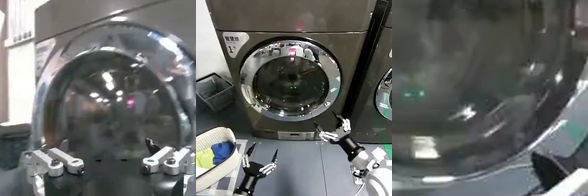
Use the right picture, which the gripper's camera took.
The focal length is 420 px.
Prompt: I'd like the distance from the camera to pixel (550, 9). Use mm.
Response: 607 mm.

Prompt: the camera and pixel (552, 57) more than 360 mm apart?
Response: Yes.

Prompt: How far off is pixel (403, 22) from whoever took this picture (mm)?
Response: 564 mm.

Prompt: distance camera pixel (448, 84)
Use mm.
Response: 607 mm.

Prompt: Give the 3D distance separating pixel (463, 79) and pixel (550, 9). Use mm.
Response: 158 mm.

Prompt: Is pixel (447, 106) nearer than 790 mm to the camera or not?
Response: Yes.

